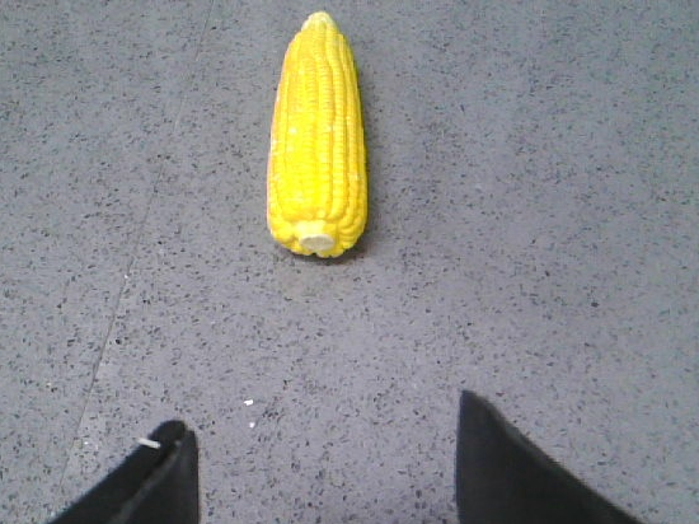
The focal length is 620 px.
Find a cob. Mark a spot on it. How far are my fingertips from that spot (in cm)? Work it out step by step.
Where the fingertips would meet: pixel (334, 462), depth ≈ 11.7 cm
Cob: pixel (315, 177), depth ≈ 30.2 cm
Forward = object depth − fingertip depth = 30.2 − 11.7 = 18.5 cm
Right of the fingertips ≈ -0.4 cm
Down from the fingertips ≈ -8.7 cm
Total distance = √(forward² + right² + down²) = √(18.5² + (-0.4)² + (-8.7)²) = 20.4 cm
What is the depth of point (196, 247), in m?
0.334
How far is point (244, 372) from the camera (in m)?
0.294
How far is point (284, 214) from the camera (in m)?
0.303
